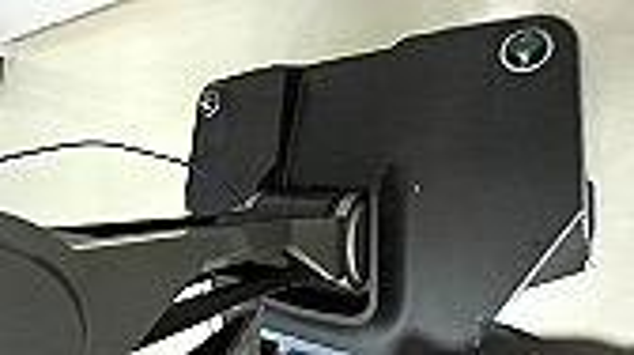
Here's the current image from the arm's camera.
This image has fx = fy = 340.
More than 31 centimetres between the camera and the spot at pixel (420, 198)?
yes
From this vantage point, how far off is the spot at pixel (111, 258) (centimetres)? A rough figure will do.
Looks like 20 centimetres.
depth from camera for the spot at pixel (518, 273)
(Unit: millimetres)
The spot at pixel (518, 273) sits about 384 millimetres away.
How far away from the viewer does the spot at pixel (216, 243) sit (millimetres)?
It's roughly 271 millimetres from the lens.
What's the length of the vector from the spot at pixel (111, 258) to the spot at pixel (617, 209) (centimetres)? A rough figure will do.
Close to 72 centimetres.
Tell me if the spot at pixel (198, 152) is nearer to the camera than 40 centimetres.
no
